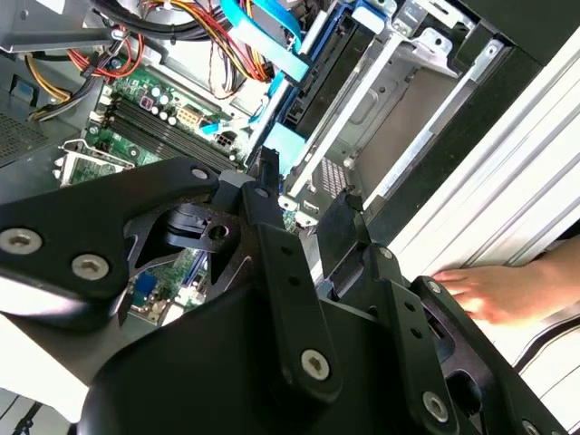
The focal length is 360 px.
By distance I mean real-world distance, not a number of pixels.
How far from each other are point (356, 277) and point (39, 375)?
9.2 cm

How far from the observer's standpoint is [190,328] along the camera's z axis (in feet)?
0.218

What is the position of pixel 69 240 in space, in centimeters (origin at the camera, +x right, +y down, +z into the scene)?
(-4.1, 0.5, 6.6)

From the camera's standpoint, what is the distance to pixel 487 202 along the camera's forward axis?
1.294ft

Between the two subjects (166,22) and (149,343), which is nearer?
(149,343)

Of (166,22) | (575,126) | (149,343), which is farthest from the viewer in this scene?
(575,126)

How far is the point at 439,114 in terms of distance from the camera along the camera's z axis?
18.9 cm

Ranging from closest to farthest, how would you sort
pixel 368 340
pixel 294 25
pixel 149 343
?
pixel 149 343, pixel 368 340, pixel 294 25

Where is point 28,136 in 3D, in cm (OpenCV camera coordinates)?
(-23.6, -7.2, 32.2)

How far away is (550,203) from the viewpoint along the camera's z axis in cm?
39.1

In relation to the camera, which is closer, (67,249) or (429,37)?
(67,249)

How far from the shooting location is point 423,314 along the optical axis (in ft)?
0.307

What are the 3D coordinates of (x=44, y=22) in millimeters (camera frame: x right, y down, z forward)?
(-154, -123, 225)

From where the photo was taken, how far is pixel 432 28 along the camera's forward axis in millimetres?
179

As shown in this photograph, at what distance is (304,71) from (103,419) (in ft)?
0.472

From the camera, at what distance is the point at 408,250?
0.430 m

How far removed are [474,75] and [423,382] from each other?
6.45 inches

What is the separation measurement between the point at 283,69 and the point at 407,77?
0.220 meters

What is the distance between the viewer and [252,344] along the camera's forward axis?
69 millimetres

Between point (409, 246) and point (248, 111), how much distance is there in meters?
0.241

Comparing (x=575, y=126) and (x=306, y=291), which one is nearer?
(x=306, y=291)

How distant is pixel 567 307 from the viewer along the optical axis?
0.413 metres

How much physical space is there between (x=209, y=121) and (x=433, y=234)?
0.279 m
